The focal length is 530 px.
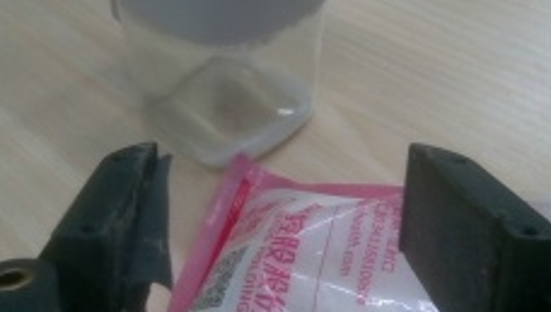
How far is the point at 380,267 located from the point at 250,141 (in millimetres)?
98

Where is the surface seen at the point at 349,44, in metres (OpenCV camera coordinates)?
(0.041, -0.063, 0.302)

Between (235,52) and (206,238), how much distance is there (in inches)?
2.92

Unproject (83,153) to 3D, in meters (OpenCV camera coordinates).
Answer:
(-0.088, -0.001, 0.235)

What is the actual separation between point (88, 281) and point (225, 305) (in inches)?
2.52

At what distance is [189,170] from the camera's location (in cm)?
23.1

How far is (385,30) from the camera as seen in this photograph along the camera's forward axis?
314mm

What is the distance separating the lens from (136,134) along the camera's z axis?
0.245 meters

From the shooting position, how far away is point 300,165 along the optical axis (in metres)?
0.237

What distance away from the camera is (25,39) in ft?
0.958

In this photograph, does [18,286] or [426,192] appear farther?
[426,192]

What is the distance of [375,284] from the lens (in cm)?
13.7

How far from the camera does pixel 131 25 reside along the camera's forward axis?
0.200 m

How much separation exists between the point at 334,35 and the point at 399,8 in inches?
2.11

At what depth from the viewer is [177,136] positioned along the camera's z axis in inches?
8.93

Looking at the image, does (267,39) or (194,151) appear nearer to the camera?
(267,39)

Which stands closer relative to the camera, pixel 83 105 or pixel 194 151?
pixel 194 151

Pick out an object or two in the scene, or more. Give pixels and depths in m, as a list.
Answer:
- bag (312, 301): 0.131 m
